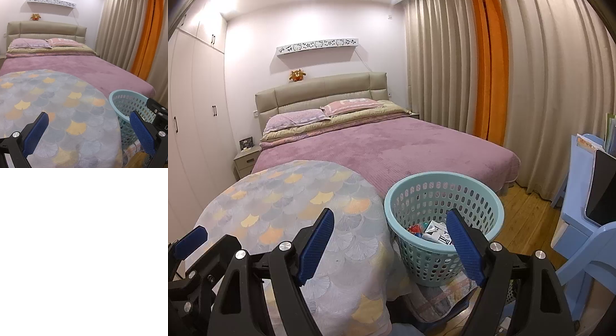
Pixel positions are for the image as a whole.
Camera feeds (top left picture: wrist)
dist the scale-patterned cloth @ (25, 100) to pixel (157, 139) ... 36.1 cm
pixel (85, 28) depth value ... 237.4 cm
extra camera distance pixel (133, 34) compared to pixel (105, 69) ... 42.1 cm
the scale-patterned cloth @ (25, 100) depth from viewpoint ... 31.2 cm
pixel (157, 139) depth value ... 5.9 cm
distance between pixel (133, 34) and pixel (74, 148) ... 221.6 cm
